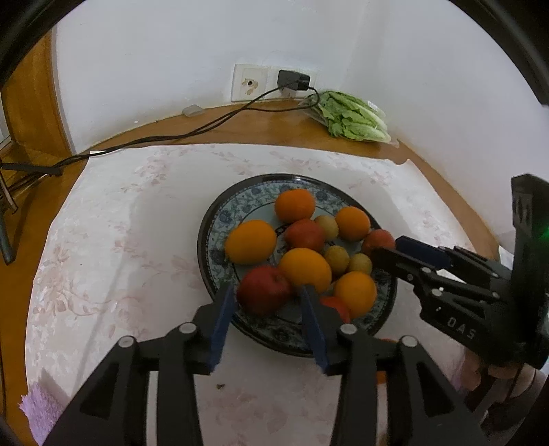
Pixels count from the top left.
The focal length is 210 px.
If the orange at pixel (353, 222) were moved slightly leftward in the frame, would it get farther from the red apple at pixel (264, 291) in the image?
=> No
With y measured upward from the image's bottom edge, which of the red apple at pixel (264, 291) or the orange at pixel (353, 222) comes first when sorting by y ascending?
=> The red apple
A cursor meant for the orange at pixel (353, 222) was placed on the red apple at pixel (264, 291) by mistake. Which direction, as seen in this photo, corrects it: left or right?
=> Right
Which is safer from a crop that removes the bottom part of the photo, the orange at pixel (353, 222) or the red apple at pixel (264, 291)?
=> The orange
